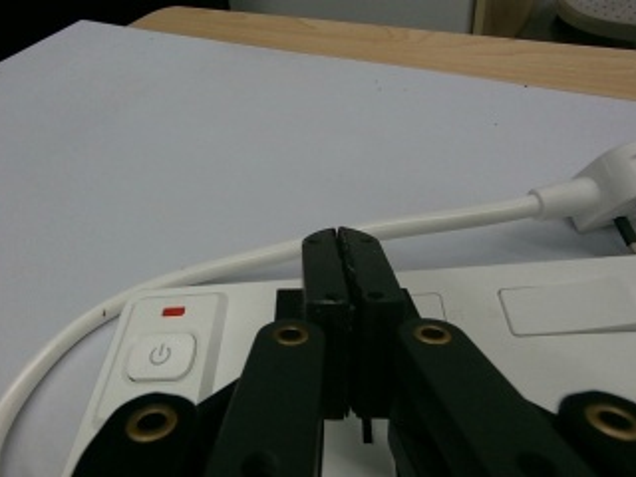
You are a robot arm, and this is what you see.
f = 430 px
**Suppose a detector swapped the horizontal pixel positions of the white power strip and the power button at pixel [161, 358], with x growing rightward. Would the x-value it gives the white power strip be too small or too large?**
too small

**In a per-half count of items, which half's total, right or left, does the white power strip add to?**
right

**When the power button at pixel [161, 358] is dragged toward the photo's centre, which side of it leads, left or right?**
right

